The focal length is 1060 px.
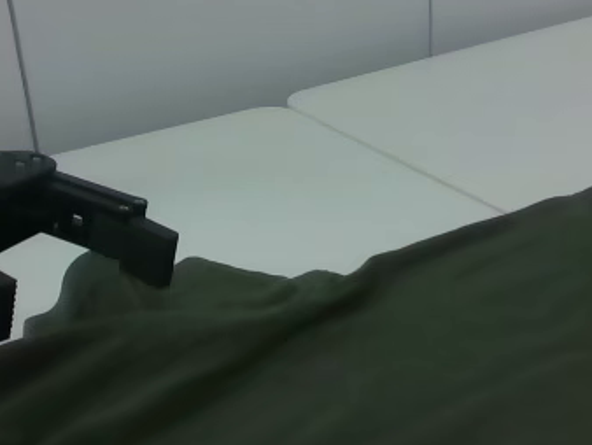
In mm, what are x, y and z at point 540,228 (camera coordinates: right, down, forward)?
(144, 3, 644)

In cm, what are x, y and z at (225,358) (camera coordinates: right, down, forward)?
(-3.5, 6.7, 52.2)

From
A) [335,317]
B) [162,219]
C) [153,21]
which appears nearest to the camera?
[335,317]

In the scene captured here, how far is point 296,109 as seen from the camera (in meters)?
0.897

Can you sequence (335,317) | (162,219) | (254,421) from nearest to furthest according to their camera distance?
(254,421) → (335,317) → (162,219)

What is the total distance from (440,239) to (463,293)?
0.205ft

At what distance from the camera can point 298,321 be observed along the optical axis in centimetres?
54.8

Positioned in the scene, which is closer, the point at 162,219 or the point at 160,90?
the point at 162,219

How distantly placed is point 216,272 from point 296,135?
0.251m

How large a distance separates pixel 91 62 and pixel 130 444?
1.597ft

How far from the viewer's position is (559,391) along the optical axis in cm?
48.9

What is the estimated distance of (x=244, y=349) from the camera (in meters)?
0.528

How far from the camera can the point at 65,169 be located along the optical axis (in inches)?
31.89

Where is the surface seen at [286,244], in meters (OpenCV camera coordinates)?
(-0.006, 0.014, 0.657)

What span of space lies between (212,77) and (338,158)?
8.04 inches

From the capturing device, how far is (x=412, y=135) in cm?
81.5

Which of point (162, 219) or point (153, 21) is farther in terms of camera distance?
point (153, 21)

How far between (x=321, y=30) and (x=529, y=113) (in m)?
0.227

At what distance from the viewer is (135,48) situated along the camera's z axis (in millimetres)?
895

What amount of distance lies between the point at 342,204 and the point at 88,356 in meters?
0.239

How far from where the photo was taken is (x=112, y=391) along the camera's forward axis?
19.75 inches

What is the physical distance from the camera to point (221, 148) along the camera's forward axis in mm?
824

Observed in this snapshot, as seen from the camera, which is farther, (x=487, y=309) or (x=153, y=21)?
(x=153, y=21)
